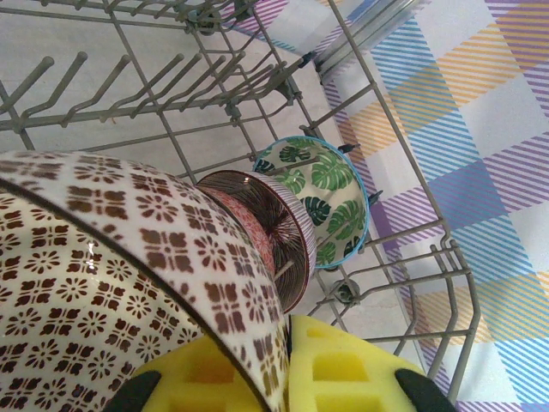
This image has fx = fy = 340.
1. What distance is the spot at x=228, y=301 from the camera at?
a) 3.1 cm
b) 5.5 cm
b)
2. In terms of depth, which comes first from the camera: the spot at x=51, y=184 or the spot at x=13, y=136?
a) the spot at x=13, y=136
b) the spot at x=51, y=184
b)
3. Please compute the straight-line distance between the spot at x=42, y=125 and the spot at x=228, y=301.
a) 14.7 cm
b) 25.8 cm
b)
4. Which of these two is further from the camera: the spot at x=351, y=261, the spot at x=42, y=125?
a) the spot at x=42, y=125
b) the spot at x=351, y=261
b)
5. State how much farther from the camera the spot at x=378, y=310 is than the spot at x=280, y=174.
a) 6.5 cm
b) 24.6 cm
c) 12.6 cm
c)
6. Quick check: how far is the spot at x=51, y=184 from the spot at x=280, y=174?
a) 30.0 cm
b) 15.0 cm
a)
